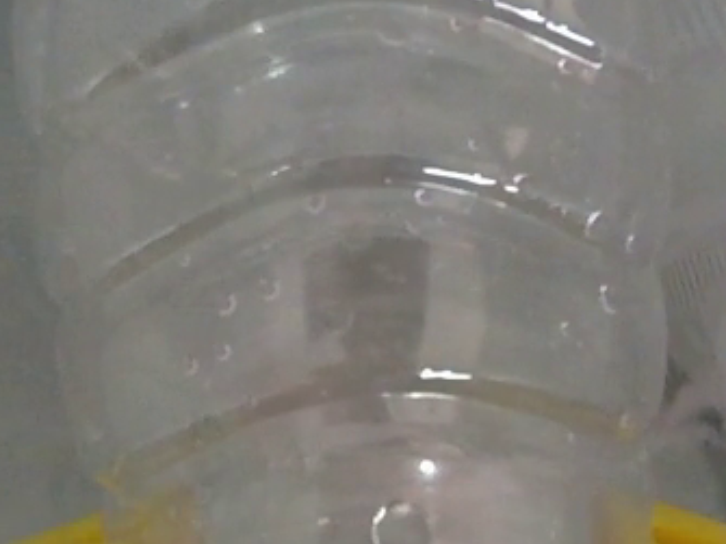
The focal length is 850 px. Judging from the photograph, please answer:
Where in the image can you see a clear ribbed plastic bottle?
(352, 245)

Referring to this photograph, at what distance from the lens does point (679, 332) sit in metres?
0.335

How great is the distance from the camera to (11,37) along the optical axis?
312 mm

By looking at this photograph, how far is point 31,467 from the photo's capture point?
1.126 ft

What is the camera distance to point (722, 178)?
35.0cm

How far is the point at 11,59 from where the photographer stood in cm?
32.6

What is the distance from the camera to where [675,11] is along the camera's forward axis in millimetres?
344

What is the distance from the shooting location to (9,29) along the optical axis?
12.08 inches

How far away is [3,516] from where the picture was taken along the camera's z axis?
0.339 m
